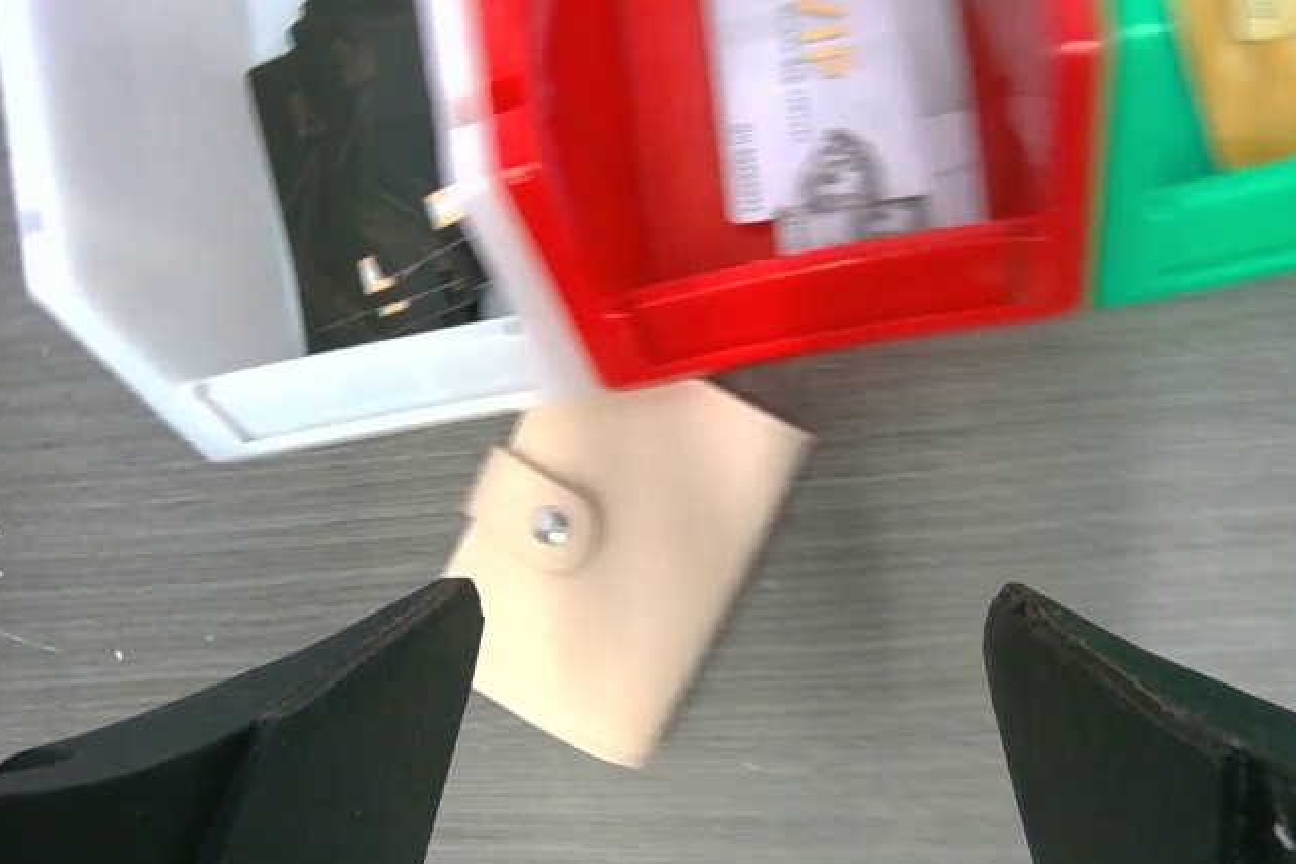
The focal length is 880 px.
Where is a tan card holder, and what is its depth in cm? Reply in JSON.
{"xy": [623, 501], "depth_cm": 23.4}
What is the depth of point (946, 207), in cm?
23.4
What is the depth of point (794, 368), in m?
0.248
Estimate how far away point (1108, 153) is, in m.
0.174
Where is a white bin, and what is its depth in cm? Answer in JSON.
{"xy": [159, 262], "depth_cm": 23.1}
